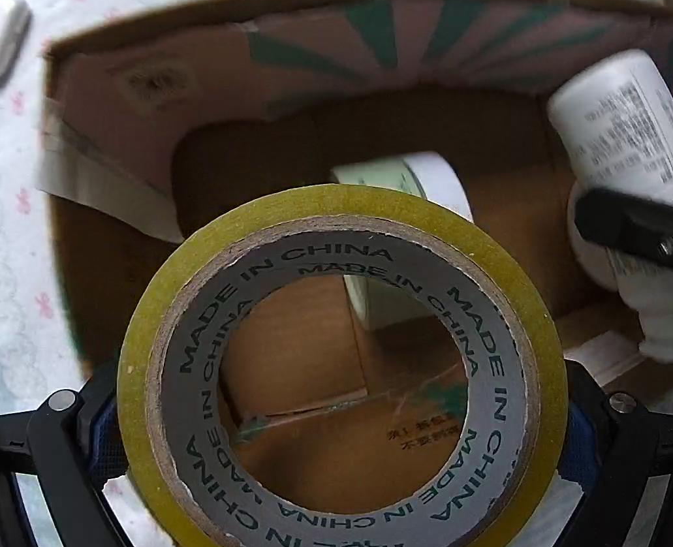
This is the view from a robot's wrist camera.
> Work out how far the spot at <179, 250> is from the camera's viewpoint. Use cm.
8.0 cm
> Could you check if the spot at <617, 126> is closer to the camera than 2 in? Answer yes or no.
no
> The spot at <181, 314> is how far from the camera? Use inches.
3.1 in
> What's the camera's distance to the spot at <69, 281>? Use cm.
9.6 cm
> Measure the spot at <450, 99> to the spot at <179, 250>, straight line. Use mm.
169 mm
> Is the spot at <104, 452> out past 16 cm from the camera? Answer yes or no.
no
